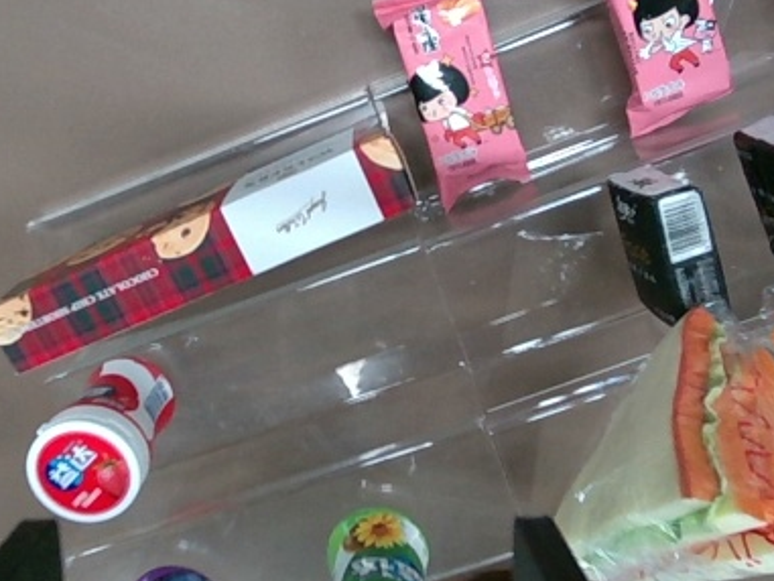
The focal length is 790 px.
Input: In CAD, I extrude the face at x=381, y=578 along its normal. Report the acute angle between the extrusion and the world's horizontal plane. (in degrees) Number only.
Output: 6
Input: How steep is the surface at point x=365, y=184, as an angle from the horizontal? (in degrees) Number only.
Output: 2
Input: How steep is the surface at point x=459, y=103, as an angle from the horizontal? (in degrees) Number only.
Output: 0
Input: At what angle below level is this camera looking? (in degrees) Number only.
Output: 73
